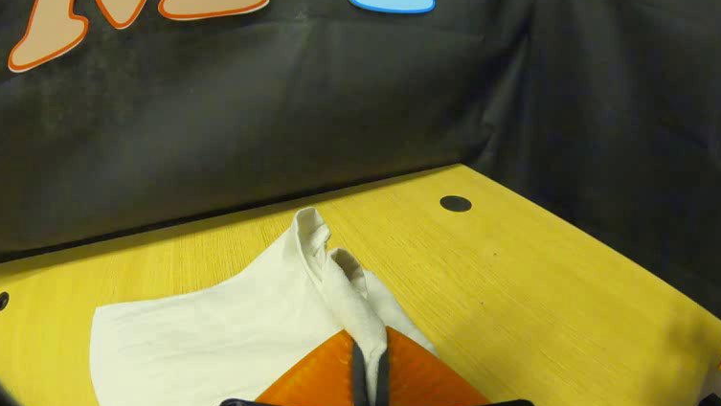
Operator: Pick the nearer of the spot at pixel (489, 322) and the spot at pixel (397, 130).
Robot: The spot at pixel (489, 322) is closer to the camera.
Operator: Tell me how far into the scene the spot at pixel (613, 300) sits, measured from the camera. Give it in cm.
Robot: I'd say 27 cm.
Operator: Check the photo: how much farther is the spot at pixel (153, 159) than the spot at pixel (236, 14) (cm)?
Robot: About 4 cm.
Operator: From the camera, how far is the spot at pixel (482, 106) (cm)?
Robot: I'd say 54 cm.
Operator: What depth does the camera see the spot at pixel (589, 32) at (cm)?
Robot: Roughly 43 cm.
